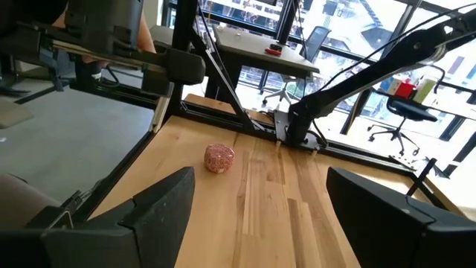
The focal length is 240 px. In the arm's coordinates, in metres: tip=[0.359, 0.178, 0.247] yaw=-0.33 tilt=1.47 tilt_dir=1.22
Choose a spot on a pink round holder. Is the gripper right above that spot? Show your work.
Pink round holder: at (219, 158)
Spot straight below the gripper: below the image
Offset right in the image ~ -0.016 m
Offset up in the image ~ 0.330 m
Image right, in the arm's axes = (cos(yaw), sin(yaw)) = (cos(-0.33), sin(-0.33)) = (0.946, -0.324)
Image up, in the arm's axes = (-sin(yaw), cos(yaw)) = (0.324, 0.946)
Move = offset right * image right + offset up * image up = -0.016 * (0.946, -0.324) + 0.330 * (0.324, 0.946) = (0.092, 0.317) m
Goal = tip + move = (0.359, 0.178) + (0.092, 0.317) = (0.451, 0.495) m
Length of the move = sqrt(0.092**2 + 0.317**2) = 0.330 m
Lined up (within 0.02 m)? 0.330 >= 0.02, so no
